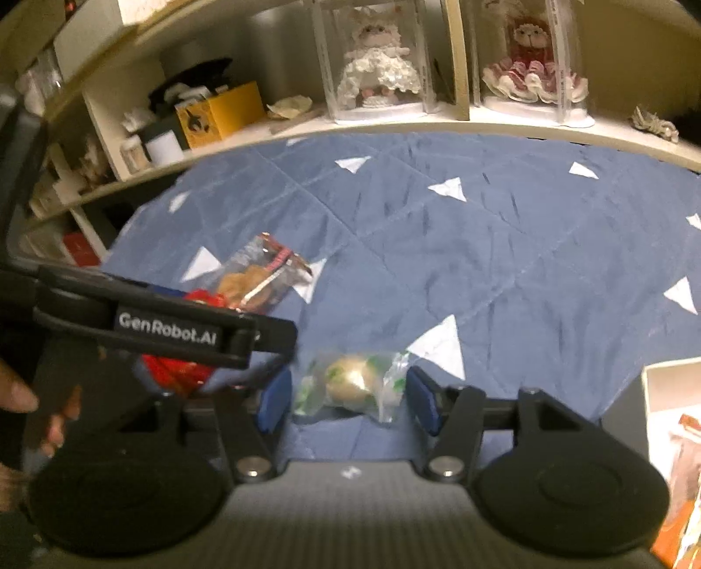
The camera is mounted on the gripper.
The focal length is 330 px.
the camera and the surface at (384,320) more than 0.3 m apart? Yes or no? No.
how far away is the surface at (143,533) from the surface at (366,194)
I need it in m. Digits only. 0.285
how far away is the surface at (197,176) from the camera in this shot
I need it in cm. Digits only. 39.9
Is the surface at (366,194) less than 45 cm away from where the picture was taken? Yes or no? Yes.
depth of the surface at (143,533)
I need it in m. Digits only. 0.033
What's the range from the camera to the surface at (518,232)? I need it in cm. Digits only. 22.4
